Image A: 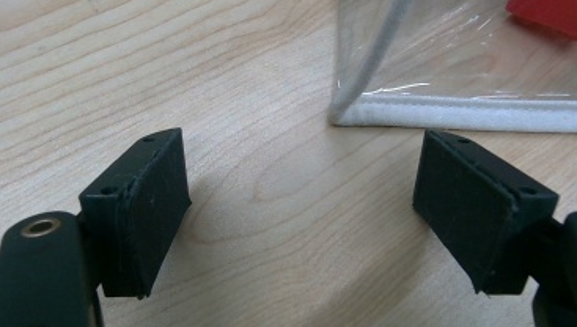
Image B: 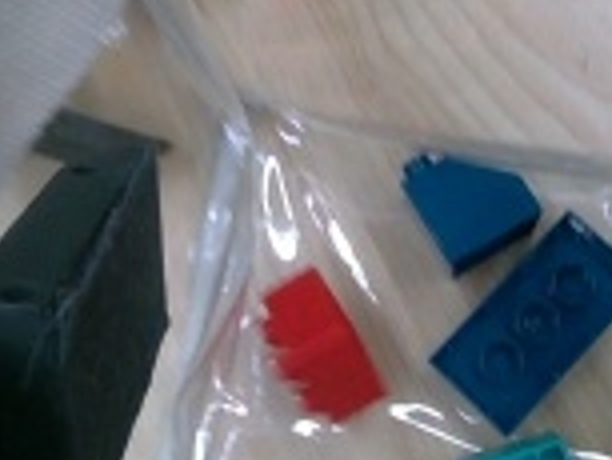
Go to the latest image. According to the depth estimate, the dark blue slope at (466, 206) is 252 millimetres from the camera.
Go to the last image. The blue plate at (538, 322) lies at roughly 262 millimetres from the camera.
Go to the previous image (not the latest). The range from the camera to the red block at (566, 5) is 129 millimetres.
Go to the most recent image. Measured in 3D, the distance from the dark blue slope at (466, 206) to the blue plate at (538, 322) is 43 millimetres.
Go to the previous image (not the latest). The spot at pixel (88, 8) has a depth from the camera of 135 millimetres.
